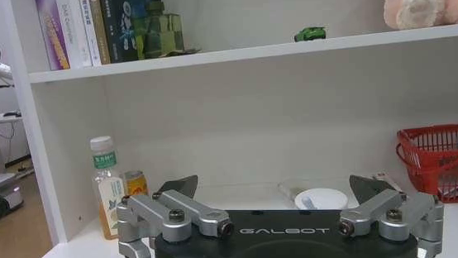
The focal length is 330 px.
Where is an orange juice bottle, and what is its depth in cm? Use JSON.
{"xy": [108, 184], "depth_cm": 63.3}
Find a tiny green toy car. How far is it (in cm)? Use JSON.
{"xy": [314, 32], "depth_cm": 57.4}
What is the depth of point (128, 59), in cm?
65.4
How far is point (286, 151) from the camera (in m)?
0.825
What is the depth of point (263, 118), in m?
0.815
